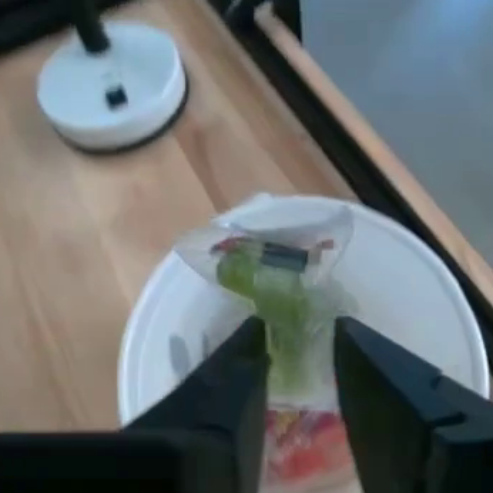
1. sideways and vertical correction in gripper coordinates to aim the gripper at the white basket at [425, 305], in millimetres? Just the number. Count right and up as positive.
[62, -36]
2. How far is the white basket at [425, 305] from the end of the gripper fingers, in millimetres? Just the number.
113
